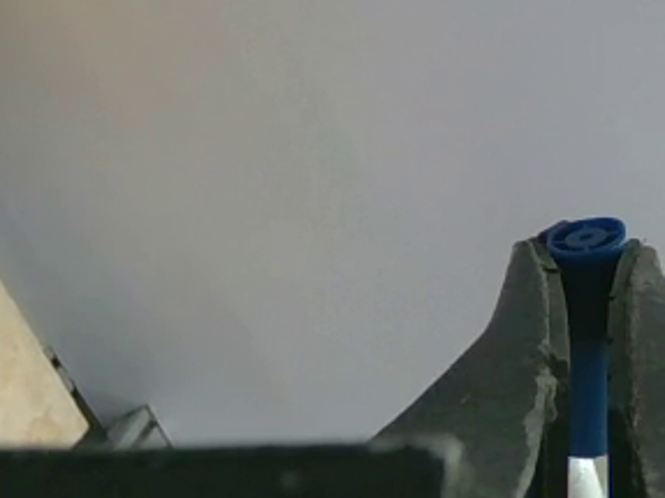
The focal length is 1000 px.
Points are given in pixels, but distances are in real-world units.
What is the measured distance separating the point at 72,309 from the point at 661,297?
32.77 inches

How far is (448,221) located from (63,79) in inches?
12.65

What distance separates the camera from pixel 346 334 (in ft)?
2.921

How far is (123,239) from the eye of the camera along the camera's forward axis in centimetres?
88.7

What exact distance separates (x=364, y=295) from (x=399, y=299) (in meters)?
0.029

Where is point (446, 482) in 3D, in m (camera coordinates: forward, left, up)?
(0.040, -0.004, -0.009)

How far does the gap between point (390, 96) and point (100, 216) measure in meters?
0.253

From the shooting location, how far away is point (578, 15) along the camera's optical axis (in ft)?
2.554

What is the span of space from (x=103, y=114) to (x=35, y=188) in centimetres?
8.2

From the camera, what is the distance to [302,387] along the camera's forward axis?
2.986 feet

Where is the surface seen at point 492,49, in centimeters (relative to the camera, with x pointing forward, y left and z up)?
(79.7, -12.7, 16.0)

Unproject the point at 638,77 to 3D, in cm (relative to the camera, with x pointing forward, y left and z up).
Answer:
(78.7, -24.7, 13.9)

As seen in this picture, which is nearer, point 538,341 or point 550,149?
point 538,341

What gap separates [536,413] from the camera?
0.085m

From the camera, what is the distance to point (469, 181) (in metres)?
0.834

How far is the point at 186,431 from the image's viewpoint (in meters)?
0.935

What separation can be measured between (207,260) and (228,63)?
165 mm

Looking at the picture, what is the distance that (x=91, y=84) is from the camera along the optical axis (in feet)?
2.783

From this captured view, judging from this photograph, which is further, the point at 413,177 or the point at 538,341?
the point at 413,177

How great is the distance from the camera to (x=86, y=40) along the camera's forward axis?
83.8cm
